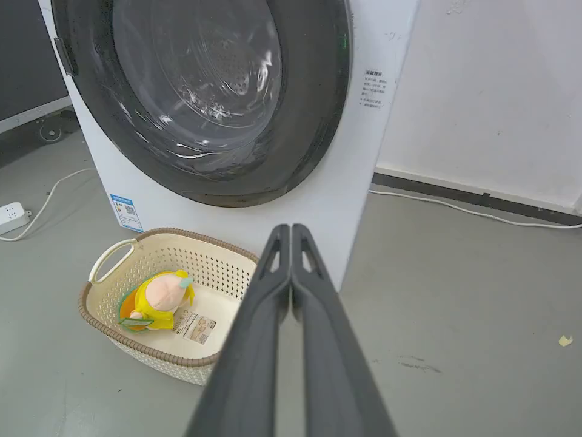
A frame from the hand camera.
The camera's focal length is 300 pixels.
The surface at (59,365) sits 21.5 in from the camera.
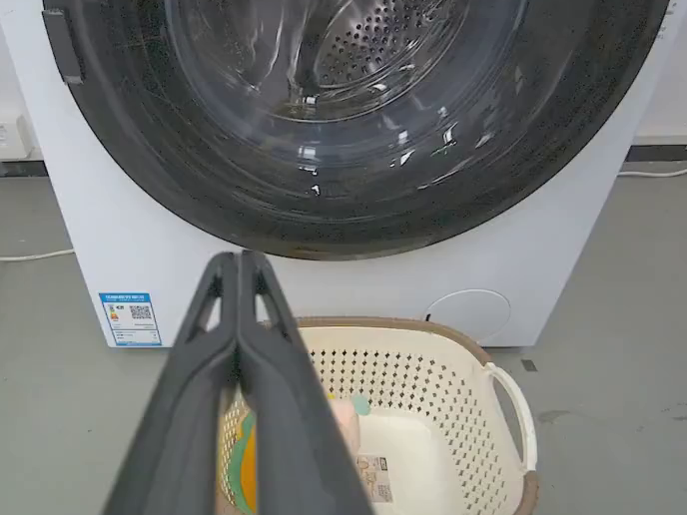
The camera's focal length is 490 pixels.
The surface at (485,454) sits 21.3 in from the camera.
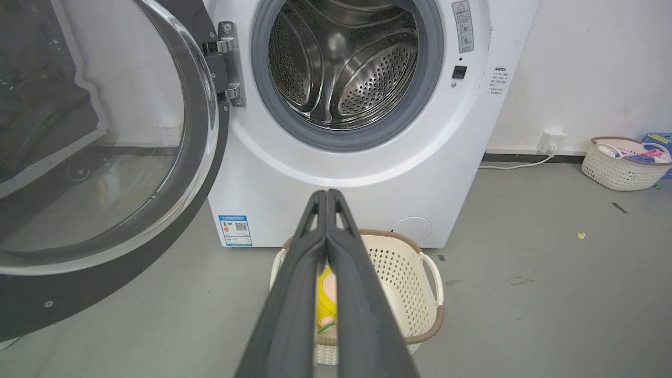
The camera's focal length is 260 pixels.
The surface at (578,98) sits 40.0 in from the camera.
